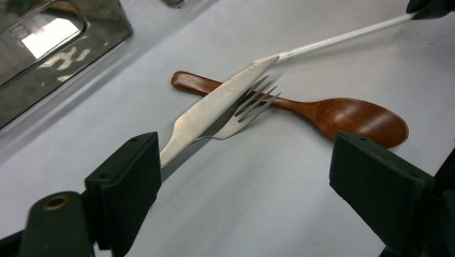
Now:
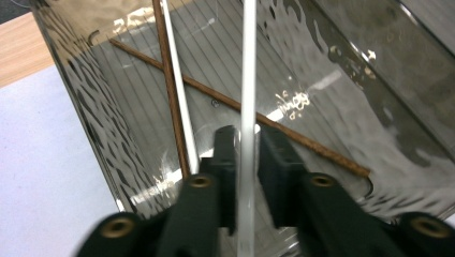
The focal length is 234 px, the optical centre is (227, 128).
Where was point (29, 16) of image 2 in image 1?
out of view
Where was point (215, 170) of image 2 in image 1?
on the gripper
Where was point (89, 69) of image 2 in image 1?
out of view
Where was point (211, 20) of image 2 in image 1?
out of view
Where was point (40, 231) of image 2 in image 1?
out of view
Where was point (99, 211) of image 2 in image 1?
out of view
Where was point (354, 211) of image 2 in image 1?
on the gripper
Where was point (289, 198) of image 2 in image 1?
on the gripper
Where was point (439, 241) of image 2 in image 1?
on the gripper
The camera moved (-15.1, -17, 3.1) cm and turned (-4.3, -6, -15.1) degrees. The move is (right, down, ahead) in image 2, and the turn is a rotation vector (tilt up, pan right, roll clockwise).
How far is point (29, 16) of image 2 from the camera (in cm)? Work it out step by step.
Match in image 1: out of view, so can't triangulate
Estimated depth ≈ 25.1 cm
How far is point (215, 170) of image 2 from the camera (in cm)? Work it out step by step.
Match in image 1: it moves with the camera, so can't triangulate
Estimated depth ≈ 7.9 cm
